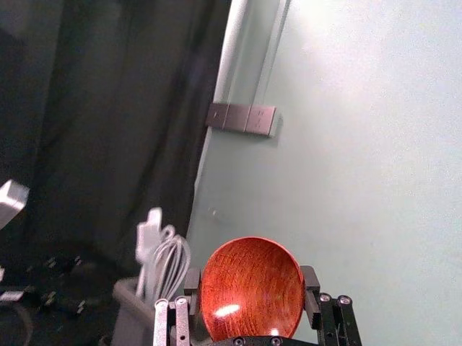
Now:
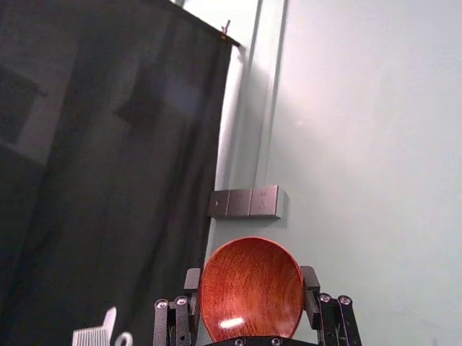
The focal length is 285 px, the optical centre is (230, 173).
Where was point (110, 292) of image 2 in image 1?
[117, 184]
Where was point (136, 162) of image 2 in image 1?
[140, 66]
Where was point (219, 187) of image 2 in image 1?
[218, 98]
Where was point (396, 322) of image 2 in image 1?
[348, 229]
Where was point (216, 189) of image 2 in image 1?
[215, 100]
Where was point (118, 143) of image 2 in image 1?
[122, 44]
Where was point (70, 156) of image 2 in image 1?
[75, 54]
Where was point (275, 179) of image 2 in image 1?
[273, 99]
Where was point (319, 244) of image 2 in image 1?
[302, 164]
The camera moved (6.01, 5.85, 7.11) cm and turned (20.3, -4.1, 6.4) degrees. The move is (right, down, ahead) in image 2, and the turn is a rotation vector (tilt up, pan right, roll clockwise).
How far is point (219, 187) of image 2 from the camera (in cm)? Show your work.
In image 1: (218, 98)
Lens distortion: small
Corrected for the turn = (218, 98) rotated by (-20.3, 4.1, -6.4) degrees = (236, 201)
Disparity in x = 236 - 219 = 17 px
Pixels from centre = 236 - 230 = 6 px
Depth = (focal length * move right - pixels from centre * move ahead) / disparity = (285 * 6.01 - 6 * 7.11) / 17 = (1712.85 - 42.66) / 17 = 1670.19 / 17 = 98.2 cm
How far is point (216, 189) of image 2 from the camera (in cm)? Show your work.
In image 1: (215, 100)
Lens distortion: small
Corrected for the turn = (215, 100) rotated by (-20.3, 4.1, -6.4) degrees = (233, 203)
Disparity in x = 233 - 216 = 17 px
Pixels from centre = 233 - 230 = 3 px
Depth = (focal length * move right - pixels from centre * move ahead) / disparity = (285 * 6.01 - 3 * 7.11) / 17 = (1712.85 - 21.33) / 17 = 1691.52 / 17 = 99.5 cm
